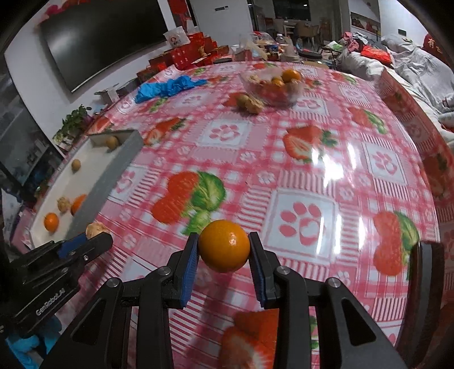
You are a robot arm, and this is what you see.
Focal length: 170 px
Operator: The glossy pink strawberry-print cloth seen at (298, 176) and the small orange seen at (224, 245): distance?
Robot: 13.4 centimetres
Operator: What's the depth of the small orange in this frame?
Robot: 9.6 centimetres
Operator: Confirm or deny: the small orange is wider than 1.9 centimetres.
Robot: yes
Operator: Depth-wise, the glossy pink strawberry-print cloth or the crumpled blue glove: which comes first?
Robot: the glossy pink strawberry-print cloth
